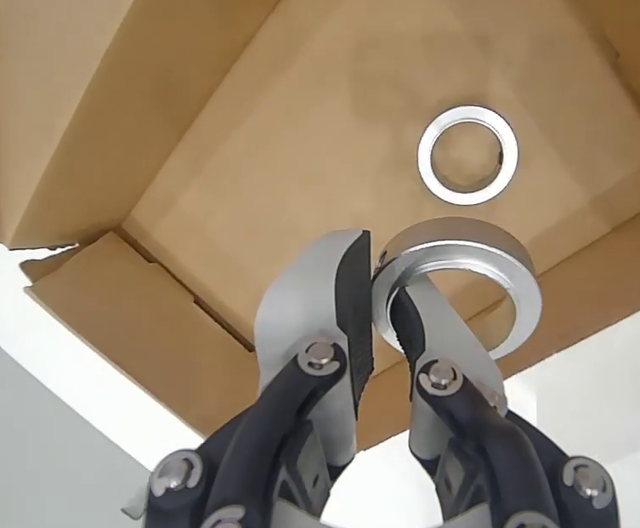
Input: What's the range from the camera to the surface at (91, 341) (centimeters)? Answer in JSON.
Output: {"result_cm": 26.7}
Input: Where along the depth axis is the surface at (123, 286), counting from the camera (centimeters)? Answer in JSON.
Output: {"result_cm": 28.7}
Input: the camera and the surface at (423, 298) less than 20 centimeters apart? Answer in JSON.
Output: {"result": true}
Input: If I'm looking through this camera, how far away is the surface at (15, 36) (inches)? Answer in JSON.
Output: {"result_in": 10.5}
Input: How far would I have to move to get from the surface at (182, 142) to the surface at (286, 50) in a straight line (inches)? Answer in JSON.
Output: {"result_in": 3.4}
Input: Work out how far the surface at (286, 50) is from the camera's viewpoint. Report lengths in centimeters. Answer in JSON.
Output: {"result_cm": 21.3}
